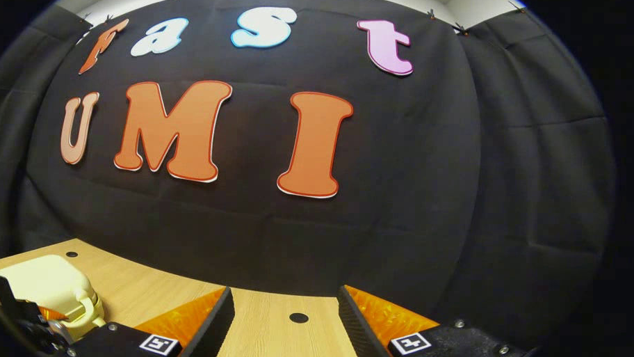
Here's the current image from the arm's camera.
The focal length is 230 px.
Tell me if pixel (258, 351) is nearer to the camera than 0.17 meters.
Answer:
no
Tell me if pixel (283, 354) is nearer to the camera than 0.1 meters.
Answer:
no
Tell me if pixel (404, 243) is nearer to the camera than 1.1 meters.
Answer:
yes
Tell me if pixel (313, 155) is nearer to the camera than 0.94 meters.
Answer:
yes
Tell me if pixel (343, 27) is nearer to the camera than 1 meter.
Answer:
yes
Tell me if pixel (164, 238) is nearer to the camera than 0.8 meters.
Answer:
yes
